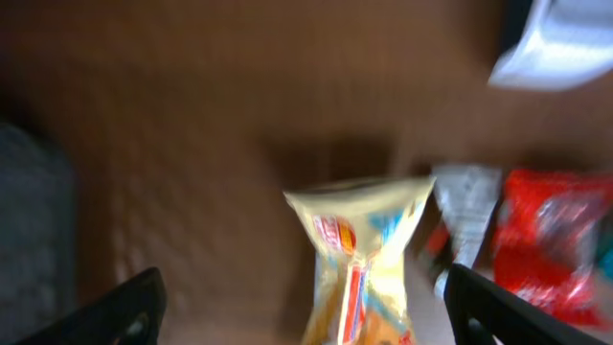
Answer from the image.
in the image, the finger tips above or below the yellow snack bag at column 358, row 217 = Below
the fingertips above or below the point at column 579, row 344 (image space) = Above
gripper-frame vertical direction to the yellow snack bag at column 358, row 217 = Down
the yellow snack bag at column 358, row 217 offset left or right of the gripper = Right by 4.3 centimeters
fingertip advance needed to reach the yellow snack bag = 14.5 centimeters
